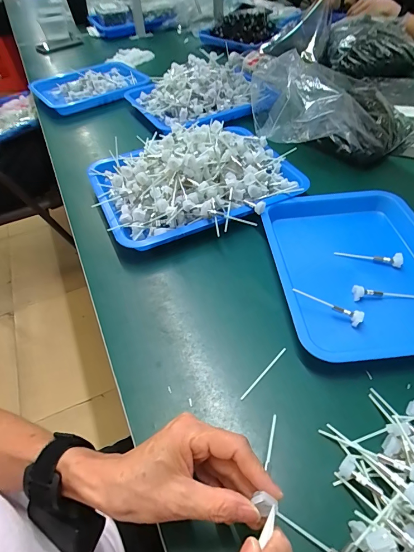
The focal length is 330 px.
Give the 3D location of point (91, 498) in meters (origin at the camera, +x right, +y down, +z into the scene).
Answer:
(-0.085, 0.164, 0.244)

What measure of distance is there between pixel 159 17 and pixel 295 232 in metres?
1.326

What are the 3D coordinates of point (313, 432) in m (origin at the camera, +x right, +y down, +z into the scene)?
(0.105, 0.155, 0.328)

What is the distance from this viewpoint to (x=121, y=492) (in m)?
0.235

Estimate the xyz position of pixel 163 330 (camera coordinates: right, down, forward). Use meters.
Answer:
(-0.054, 0.068, 0.411)

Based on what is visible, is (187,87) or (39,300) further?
(39,300)

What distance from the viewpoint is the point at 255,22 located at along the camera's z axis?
3.715 feet

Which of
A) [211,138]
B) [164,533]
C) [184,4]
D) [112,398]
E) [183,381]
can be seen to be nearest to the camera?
[164,533]

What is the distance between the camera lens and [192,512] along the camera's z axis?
0.229 m

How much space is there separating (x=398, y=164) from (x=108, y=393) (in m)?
1.065

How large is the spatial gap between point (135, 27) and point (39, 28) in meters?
0.360

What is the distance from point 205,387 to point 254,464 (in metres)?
0.128

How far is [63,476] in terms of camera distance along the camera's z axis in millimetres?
258

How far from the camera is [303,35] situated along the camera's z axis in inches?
39.32

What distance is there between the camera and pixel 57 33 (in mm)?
1293

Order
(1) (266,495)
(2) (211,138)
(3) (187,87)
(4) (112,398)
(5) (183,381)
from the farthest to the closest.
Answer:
(4) (112,398)
(3) (187,87)
(2) (211,138)
(5) (183,381)
(1) (266,495)

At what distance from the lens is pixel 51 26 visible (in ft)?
4.084

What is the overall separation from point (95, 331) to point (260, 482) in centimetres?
121.2

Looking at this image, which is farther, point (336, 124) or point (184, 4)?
point (184, 4)

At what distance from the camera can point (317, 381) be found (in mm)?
362

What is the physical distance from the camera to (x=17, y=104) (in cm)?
125.9

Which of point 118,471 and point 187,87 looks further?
point 187,87

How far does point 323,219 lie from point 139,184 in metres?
0.305
